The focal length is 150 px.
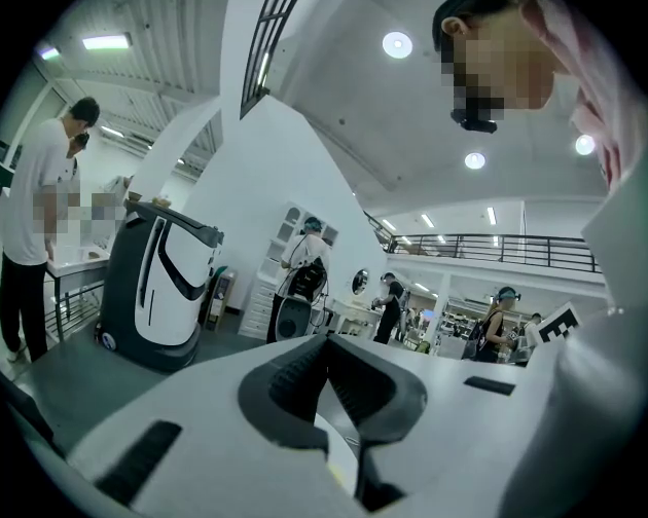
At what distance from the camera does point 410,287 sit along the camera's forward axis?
628.1 cm

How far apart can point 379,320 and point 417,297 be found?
476.5 centimetres

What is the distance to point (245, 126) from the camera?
1827 millimetres

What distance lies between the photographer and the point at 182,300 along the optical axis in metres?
0.746

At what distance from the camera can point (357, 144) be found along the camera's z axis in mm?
4729

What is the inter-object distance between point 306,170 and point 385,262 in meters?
2.549

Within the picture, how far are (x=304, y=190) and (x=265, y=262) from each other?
127.4cm

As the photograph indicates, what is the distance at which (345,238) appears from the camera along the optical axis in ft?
9.195

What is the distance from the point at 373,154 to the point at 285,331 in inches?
242.24

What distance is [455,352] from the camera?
6.807ft

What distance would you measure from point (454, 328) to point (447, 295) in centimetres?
90.6

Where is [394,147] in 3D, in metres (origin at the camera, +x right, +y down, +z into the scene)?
(2.337, -3.711, 4.220)

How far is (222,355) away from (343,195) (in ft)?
9.382

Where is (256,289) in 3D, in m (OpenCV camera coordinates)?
(-0.765, 0.346, 1.665)

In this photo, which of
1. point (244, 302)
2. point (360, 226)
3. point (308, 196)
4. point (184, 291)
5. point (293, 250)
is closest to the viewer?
point (184, 291)

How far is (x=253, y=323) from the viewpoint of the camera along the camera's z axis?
1.659 meters

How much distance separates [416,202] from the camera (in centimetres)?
552.5

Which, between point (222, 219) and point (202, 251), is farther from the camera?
point (222, 219)

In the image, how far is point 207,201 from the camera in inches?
68.53

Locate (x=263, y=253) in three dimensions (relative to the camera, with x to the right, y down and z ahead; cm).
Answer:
(-81.7, -7.7, 202.6)

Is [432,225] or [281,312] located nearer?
[281,312]

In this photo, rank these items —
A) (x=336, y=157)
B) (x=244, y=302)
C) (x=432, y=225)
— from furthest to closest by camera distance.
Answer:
1. (x=432, y=225)
2. (x=336, y=157)
3. (x=244, y=302)

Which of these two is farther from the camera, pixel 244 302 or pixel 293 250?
pixel 244 302
